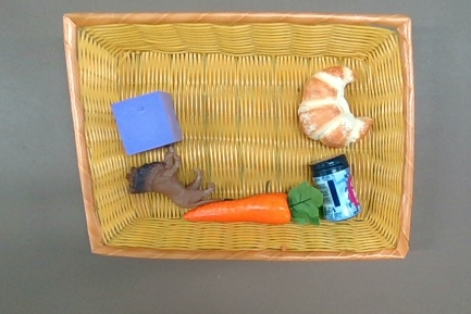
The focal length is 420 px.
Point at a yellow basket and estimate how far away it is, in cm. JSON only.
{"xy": [234, 70], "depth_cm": 53.4}
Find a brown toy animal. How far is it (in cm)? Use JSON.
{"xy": [157, 176], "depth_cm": 53.1}
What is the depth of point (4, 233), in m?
0.576
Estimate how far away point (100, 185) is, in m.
0.513
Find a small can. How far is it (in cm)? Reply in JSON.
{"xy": [333, 179], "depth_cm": 50.9}
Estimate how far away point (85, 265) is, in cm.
58.2
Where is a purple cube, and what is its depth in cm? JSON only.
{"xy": [147, 120], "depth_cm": 48.8}
